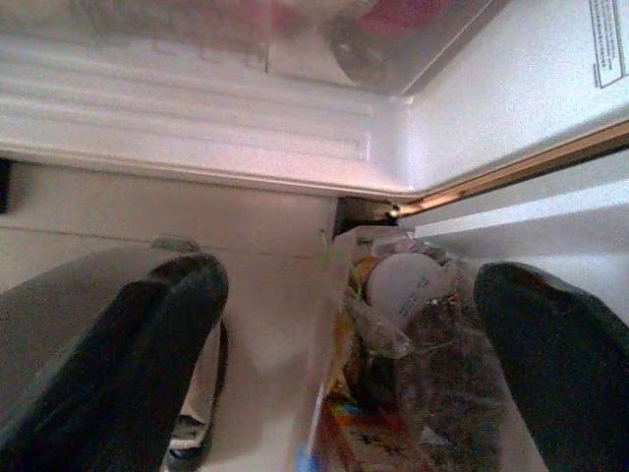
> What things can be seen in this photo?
There is an open fridge, a door shelf holding clear plastic bags and packets, a round white item, a shoe on a tiled floor, and two black gripper fingers.
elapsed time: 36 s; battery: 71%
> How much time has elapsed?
The elapsed time is 36 seconds.
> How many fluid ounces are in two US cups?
Two US cups hold 16 US fluid ounces.
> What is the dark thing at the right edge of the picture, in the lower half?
It looks like one of the gripper's black fingers.
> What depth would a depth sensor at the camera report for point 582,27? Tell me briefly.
10 inches from the camera.
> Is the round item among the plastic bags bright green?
No, it's white.
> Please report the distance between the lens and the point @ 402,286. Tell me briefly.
Depth: 13 inches.
